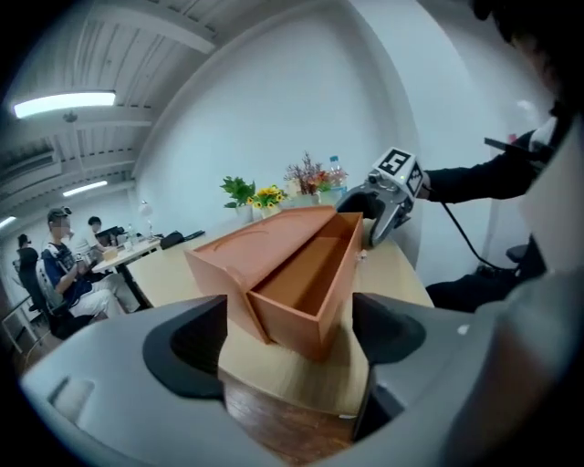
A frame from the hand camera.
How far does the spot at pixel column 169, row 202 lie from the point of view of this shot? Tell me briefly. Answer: Its depth is about 194.4 centimeters.
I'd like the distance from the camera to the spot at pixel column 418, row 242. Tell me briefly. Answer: The camera is 66.5 centimeters from the spot at pixel column 418, row 242.
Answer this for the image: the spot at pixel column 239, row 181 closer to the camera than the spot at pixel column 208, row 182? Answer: Yes
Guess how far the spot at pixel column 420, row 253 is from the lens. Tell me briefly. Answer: Roughly 65.8 centimeters from the viewpoint.
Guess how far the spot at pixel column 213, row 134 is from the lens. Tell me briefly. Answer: 119.9 centimeters, roughly.
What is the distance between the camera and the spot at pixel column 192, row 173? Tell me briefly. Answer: I'd estimate 150.0 centimeters.
